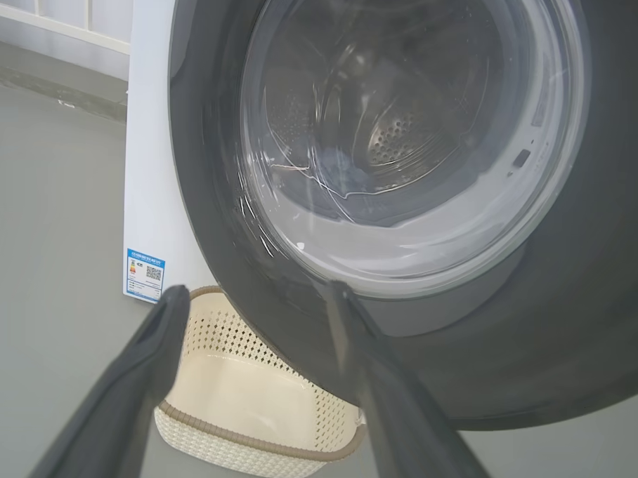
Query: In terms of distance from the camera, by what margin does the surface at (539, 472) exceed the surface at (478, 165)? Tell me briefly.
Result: The surface at (539, 472) is 17.4 cm farther back.
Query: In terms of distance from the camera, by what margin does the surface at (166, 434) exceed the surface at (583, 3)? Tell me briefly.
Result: The surface at (166, 434) is 10.3 cm farther back.
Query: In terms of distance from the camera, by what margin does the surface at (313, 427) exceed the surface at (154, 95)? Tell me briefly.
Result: The surface at (313, 427) is 16.7 cm farther back.
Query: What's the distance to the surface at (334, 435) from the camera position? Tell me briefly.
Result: The depth is 50.1 cm.
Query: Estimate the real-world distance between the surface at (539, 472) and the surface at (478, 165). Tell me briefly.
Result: roughly 54.8 cm
